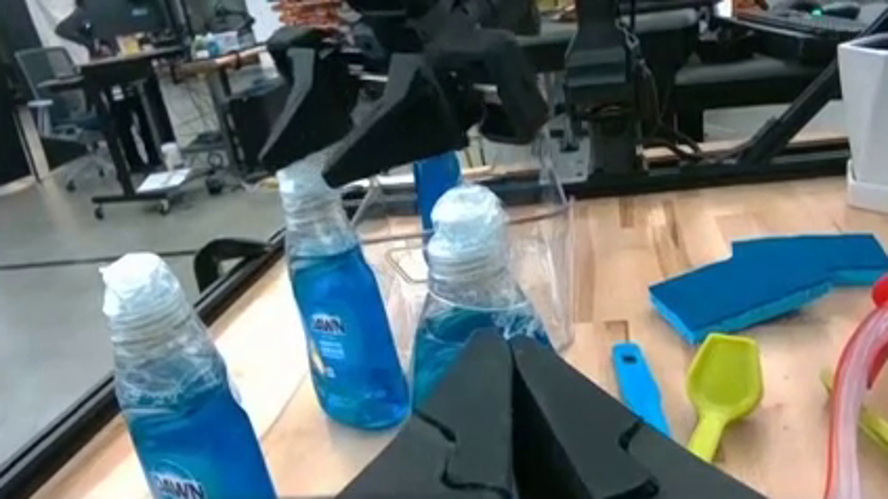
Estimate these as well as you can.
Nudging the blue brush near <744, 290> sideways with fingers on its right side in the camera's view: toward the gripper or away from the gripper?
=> Toward the gripper
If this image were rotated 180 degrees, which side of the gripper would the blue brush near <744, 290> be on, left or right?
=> Left
